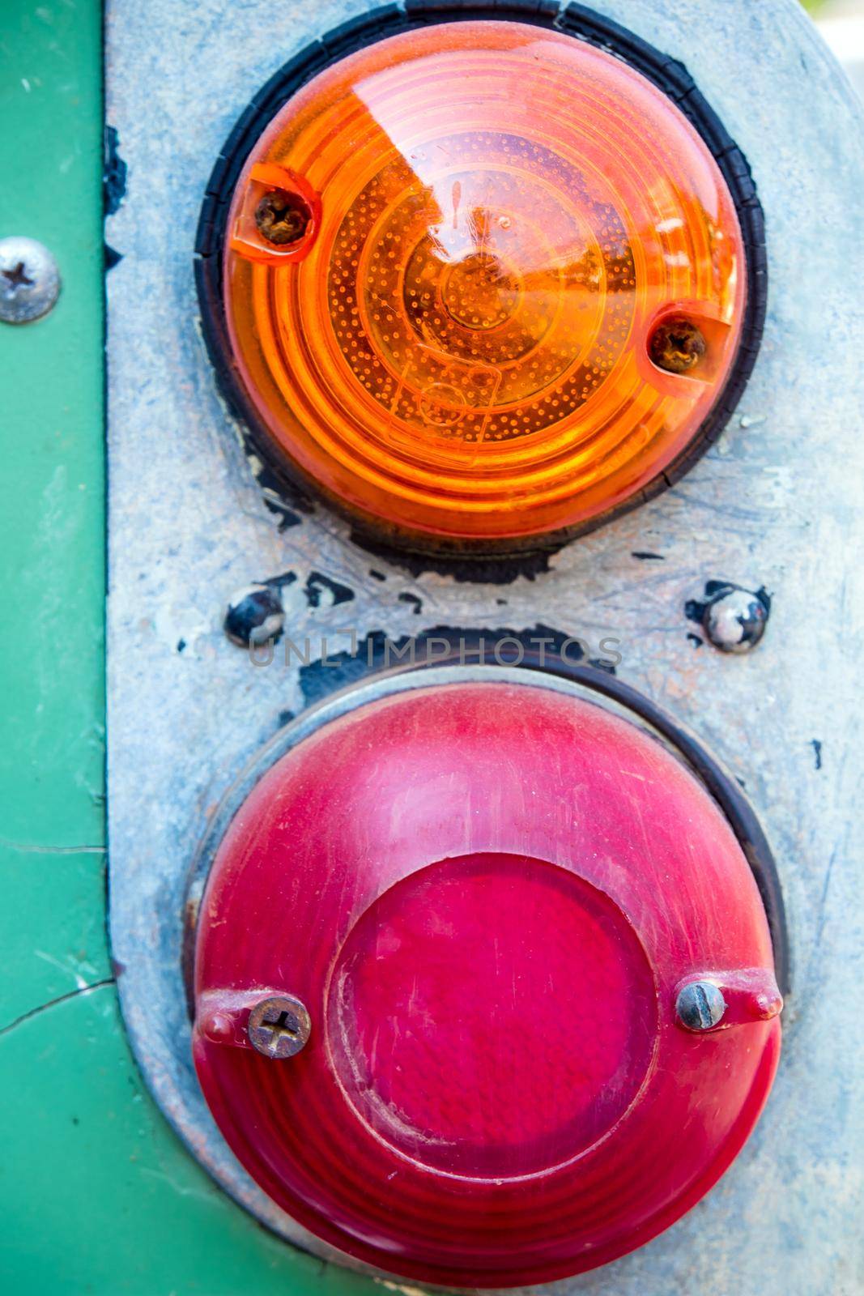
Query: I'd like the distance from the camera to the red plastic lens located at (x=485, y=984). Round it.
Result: ~21 cm.
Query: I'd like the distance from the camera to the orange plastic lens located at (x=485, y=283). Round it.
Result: ~21 cm.
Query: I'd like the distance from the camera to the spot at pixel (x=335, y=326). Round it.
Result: ~22 cm.
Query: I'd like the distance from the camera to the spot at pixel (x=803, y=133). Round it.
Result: ~24 cm.
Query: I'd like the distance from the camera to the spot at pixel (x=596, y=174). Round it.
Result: ~21 cm.
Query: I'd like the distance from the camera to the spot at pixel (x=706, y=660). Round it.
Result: ~25 cm.
